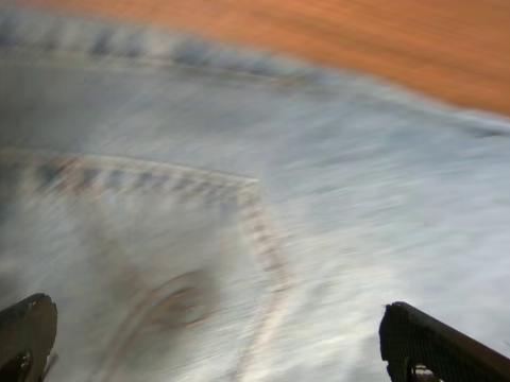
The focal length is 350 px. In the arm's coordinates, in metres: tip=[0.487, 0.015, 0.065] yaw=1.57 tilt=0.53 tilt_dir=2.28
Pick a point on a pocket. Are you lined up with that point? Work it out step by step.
Pocket: at (125, 244)
Where the gripper would land: (154, 245)
Gap right in the image ≈ -0.014 m
Gap up in the image ≈ 0.002 m
Image right, in the arm's axes = (cos(yaw), sin(yaw)) = (cos(1.57), sin(1.57)) = (0.001, 1.000)
Image up, in the arm's axes = (-sin(yaw), cos(yaw)) = (-1.000, 0.001)
Move = gap right · image right + gap up · image up = -0.014 · (0.001, 1.000) + 0.002 · (-1.000, 0.001) = (-0.002, -0.014) m
Target = tip + move = (0.487, 0.015) + (-0.002, -0.014) = (0.485, 0.001) m
Distance to move = √((-0.002)² + (-0.014)²) = 0.014 m
Lined up (within 0.02 m)? 0.014 < 0.02, so yes
